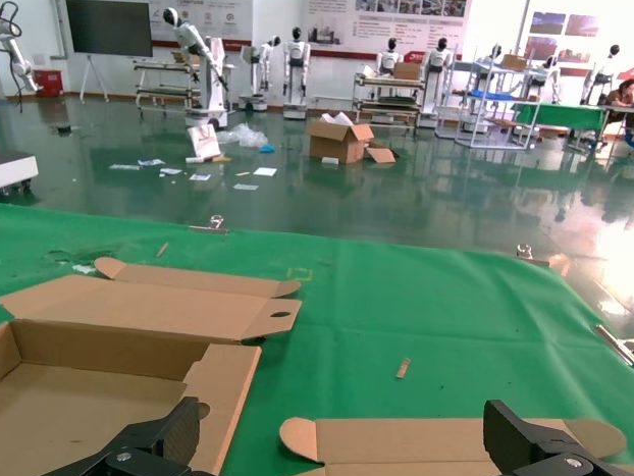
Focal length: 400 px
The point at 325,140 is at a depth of 4.0 metres.
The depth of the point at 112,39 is 5.5 metres.
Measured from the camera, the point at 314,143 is 4.1 metres away.
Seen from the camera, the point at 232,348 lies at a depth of 0.4 metres.
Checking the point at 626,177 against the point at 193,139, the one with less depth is the point at 193,139.
